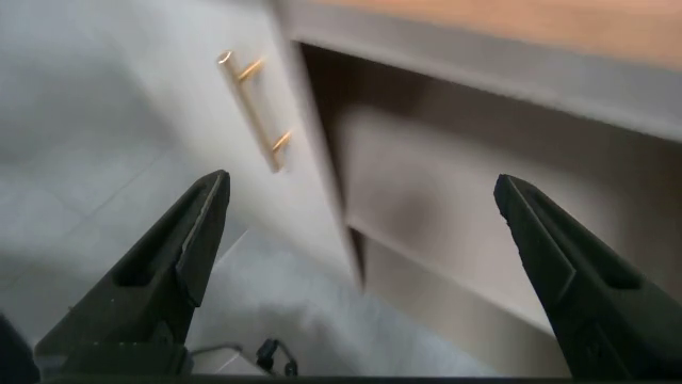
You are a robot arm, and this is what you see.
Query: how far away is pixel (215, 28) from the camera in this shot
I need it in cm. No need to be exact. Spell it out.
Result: twenty-eight centimetres
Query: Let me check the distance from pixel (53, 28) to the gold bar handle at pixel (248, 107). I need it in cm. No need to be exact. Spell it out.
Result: thirty-eight centimetres
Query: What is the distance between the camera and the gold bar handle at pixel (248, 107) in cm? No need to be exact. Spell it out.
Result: thirty-two centimetres
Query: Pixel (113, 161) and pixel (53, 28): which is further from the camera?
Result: pixel (113, 161)
